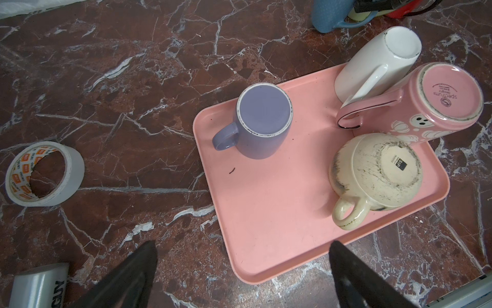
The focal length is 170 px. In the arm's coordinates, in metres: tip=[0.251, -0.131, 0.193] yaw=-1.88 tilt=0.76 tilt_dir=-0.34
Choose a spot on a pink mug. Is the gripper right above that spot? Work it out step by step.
Pink mug: pixel (433, 104)
Going straight down, the gripper lands at: (240, 225)
Offset right in the picture ≈ 0.224 m
Offset up in the picture ≈ 0.129 m
Picture right, in the arm's axes = (cos(yaw), sin(yaw)) = (cos(-1.88), sin(-1.88)) = (-0.304, -0.953)
Picture up, in the arm's axes = (-sin(yaw), cos(yaw)) = (0.953, -0.304)
Move = offset right × picture right + offset up × picture up = 0.224 × (-0.304, -0.953) + 0.129 × (0.953, -0.304) = (0.055, -0.253) m
Target = tip + move = (0.251, -0.131) + (0.055, -0.253) = (0.306, -0.384) m
Length of the move = √(0.055² + (-0.253)²) = 0.259 m
Lined up (within 0.02 m)? 0.259 ≥ 0.02, so no
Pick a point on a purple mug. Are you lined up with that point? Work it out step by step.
Purple mug: pixel (257, 132)
Going straight down, the gripper lands at: (240, 225)
Offset right in the picture ≈ 0.020 m
Offset up in the picture ≈ 0.108 m
Picture right, in the arm's axes = (cos(yaw), sin(yaw)) = (cos(-1.88), sin(-1.88)) = (-0.304, -0.953)
Picture up, in the arm's axes = (-sin(yaw), cos(yaw)) = (0.953, -0.304)
Move = offset right × picture right + offset up × picture up = 0.020 × (-0.304, -0.953) + 0.108 × (0.953, -0.304) = (0.097, -0.052) m
Target = tip + move = (0.251, -0.131) + (0.097, -0.052) = (0.348, -0.183) m
Length of the move = √(0.097² + (-0.052)²) = 0.110 m
Lined up (within 0.02 m)? 0.110 ≥ 0.02, so no
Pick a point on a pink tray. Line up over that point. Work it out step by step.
Pink tray: pixel (274, 199)
Going straight down, the gripper lands at: (240, 225)
Offset right in the picture ≈ 0.055 m
Offset up in the picture ≈ 0.035 m
Picture right, in the arm's axes = (cos(yaw), sin(yaw)) = (cos(-1.88), sin(-1.88)) = (-0.304, -0.953)
Picture up, in the arm's axes = (-sin(yaw), cos(yaw)) = (0.953, -0.304)
Move = offset right × picture right + offset up × picture up = 0.055 × (-0.304, -0.953) + 0.035 × (0.953, -0.304) = (0.017, -0.063) m
Target = tip + move = (0.251, -0.131) + (0.017, -0.063) = (0.268, -0.194) m
Length of the move = √(0.017² + (-0.063)²) = 0.065 m
Lined up to begin with (within 0.02 m)? 0.065 ≥ 0.02, so no
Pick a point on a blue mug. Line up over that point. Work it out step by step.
Blue mug: pixel (330, 12)
Going straight down, the gripper lands at: (240, 225)
Offset right in the picture ≈ 0.159 m
Offset up in the picture ≈ 0.331 m
Picture right, in the arm's axes = (cos(yaw), sin(yaw)) = (cos(-1.88), sin(-1.88)) = (-0.304, -0.953)
Picture up, in the arm's axes = (-sin(yaw), cos(yaw)) = (0.953, -0.304)
Move = offset right × picture right + offset up × picture up = 0.159 × (-0.304, -0.953) + 0.331 × (0.953, -0.304) = (0.267, -0.252) m
Target = tip + move = (0.251, -0.131) + (0.267, -0.252) = (0.518, -0.383) m
Length of the move = √(0.267² + (-0.252)²) = 0.367 m
Lined up to begin with (within 0.02 m)? 0.367 ≥ 0.02, so no
